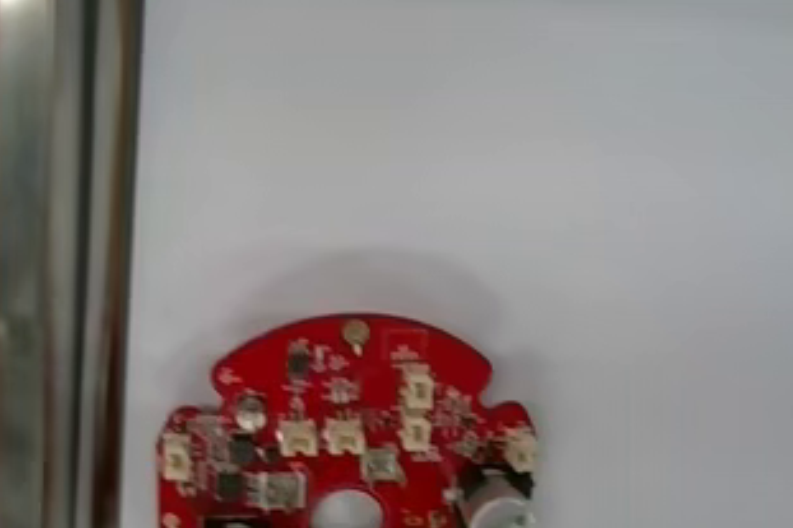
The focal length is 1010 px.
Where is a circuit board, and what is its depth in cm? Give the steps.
Pixel: (348, 473)
Opposite edges: (159, 462), (530, 494)
Size in pixels = √((530 - 159)² + (494 - 462)²) = 372 px
Actual size ≈ 8.8 cm
Distance = focal length · actual size / size in pixels = 1010 · 8.8 / 372 = 23.9 cm
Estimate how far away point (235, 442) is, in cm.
23.2
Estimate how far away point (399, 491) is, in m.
0.244
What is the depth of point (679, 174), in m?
0.246
